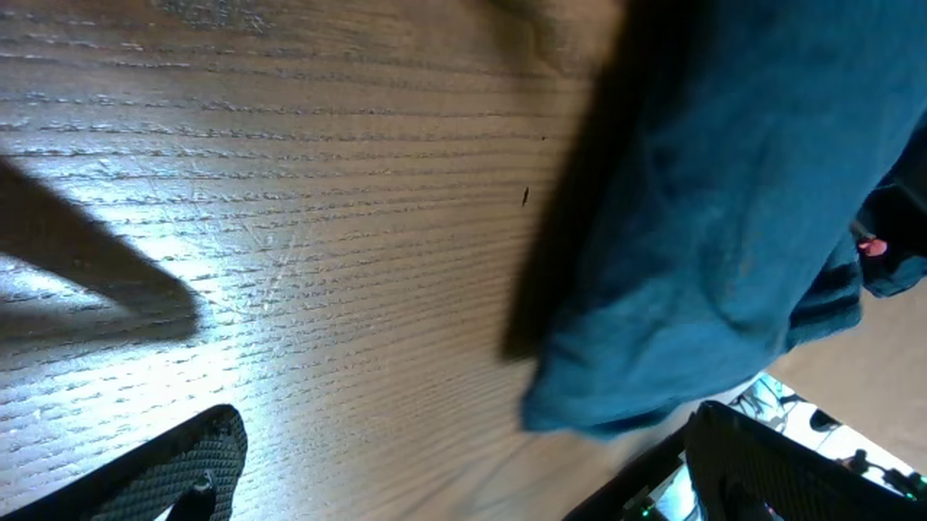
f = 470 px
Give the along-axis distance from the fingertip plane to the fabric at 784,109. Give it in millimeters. 59 millimeters
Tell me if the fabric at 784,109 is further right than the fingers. yes
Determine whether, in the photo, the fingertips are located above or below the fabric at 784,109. below
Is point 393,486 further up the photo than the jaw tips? no
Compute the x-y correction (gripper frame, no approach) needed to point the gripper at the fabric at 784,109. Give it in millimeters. right 86 millimeters / up 54 millimeters
